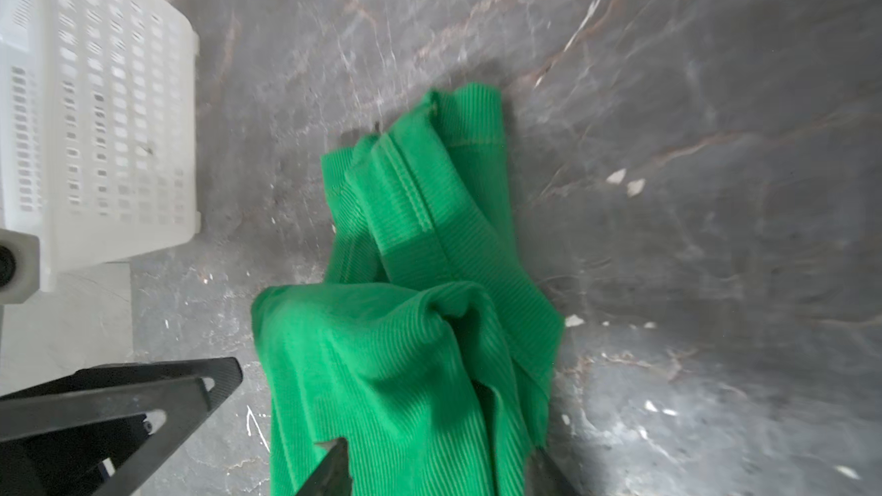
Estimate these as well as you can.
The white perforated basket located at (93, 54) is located thirty-five centimetres from the end effector's fingertips.
